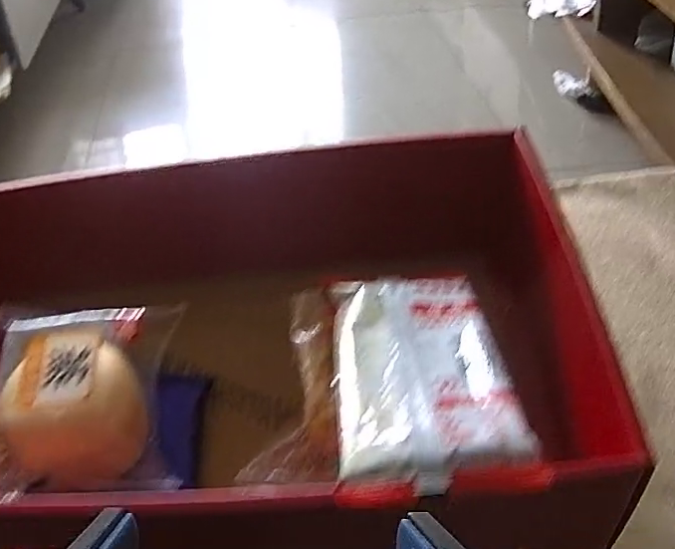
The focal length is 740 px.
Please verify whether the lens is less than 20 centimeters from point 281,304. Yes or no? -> No.
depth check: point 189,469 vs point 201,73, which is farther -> Point 201,73.
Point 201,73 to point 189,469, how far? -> 102.6 centimeters.
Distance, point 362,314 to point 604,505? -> 11.3 centimeters.
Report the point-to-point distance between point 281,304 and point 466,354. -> 12.4 centimeters.
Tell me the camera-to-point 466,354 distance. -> 25.0 centimeters.
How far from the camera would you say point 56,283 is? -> 36.2 centimeters.
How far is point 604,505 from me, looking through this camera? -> 21.2 centimeters.
